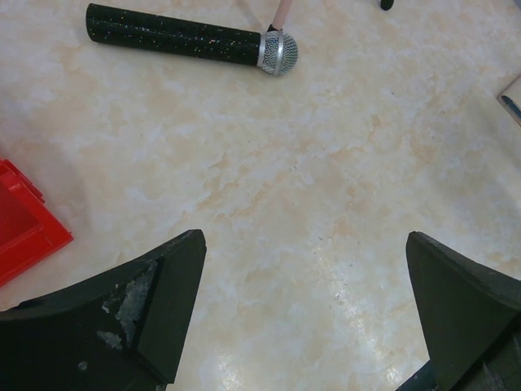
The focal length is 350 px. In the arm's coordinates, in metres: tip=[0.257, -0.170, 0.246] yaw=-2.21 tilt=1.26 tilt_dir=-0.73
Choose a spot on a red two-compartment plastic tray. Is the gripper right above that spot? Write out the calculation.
Red two-compartment plastic tray: pixel (6, 228)
Where the gripper would land: (243, 296)
Offset right in the picture ≈ -0.218 m
Offset up in the picture ≈ 0.052 m
Picture right, in the arm's axes = (cos(yaw), sin(yaw)) = (cos(-2.21), sin(-2.21)) = (-0.597, -0.803)
Picture up, in the arm's axes = (-sin(yaw), cos(yaw)) = (0.803, -0.597)
Move = offset right × picture right + offset up × picture up = -0.218 × (-0.597, -0.803) + 0.052 × (0.803, -0.597) = (0.172, 0.144) m
Target = tip + move = (0.257, -0.170) + (0.172, 0.144) = (0.429, -0.026) m
Distance to move = √(0.172² + 0.144²) = 0.224 m
Lined up (within 0.02 m)? 0.224 ≥ 0.02, so no
